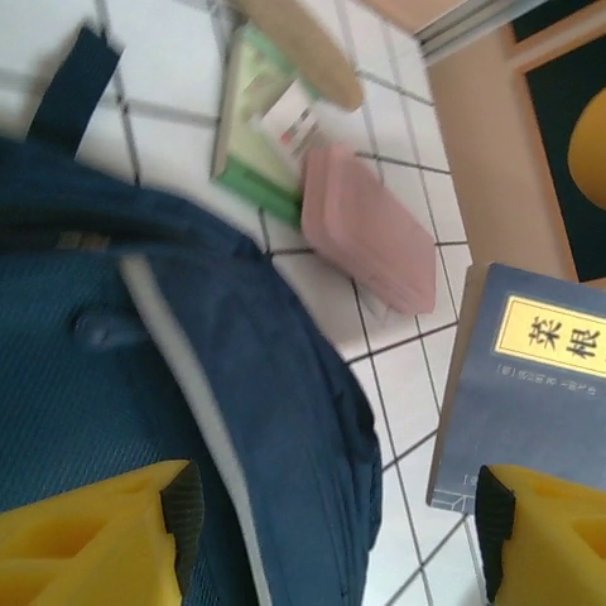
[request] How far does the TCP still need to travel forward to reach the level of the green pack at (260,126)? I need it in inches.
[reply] 13.1in
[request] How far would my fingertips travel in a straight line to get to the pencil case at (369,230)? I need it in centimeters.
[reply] 33.3cm
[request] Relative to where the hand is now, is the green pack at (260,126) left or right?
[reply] left
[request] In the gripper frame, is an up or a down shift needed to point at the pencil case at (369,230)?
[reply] down
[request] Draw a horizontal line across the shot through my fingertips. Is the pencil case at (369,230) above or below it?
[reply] above
